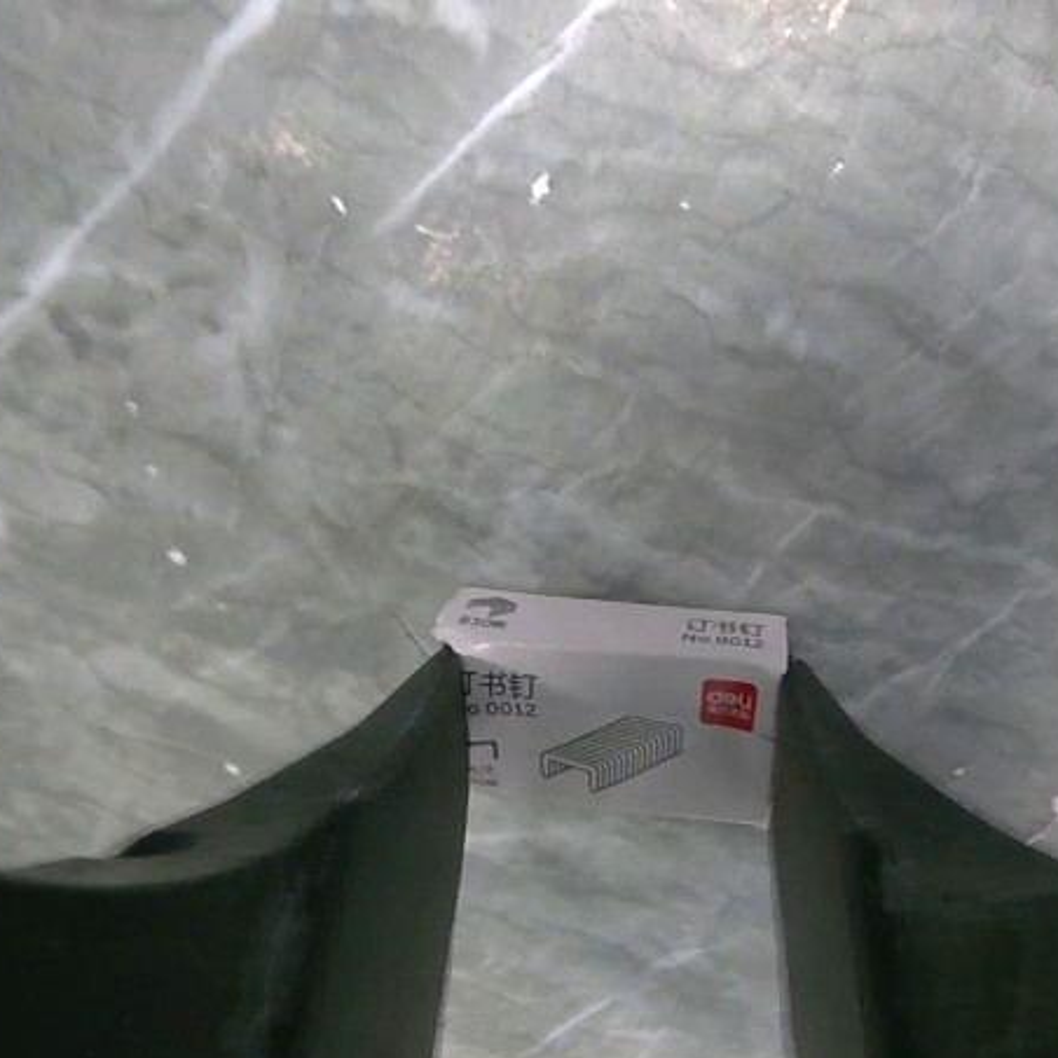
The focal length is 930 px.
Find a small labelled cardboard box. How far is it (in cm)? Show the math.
Pixel: (626, 708)
Edge pixels: (596, 806), (615, 603)
Apparent size = sqrt((615 - 596)^2 + (806 - 603)^2) = 204 px
Actual size ≈ 3.3 cm
Distance from the camera = focal length * actual size / apparent size = 930 * 3.3 / 204 = 15.0 cm
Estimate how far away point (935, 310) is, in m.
0.126
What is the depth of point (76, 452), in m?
0.153
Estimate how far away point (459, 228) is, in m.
0.130
